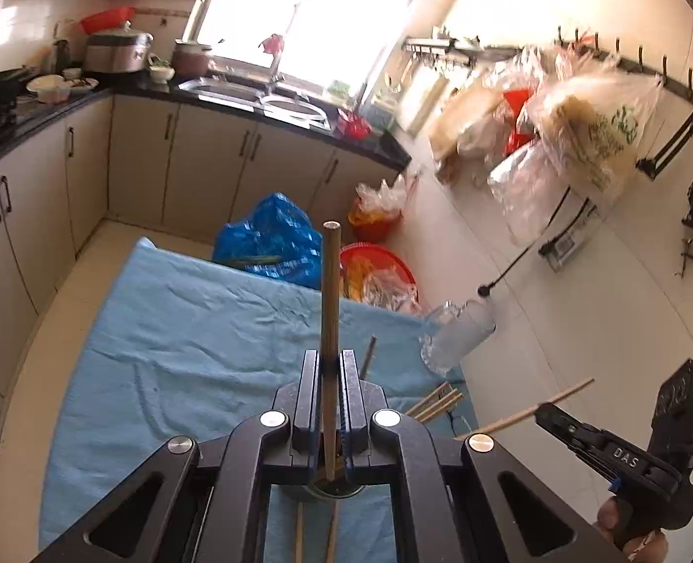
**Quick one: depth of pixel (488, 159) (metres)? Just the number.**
0.760

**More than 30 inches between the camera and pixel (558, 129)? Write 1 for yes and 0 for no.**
0

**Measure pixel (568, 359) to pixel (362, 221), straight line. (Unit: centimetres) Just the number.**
93.3

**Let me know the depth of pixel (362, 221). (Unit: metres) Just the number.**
1.232

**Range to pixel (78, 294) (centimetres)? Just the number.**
94.4

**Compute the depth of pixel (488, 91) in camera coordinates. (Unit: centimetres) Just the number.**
75.4

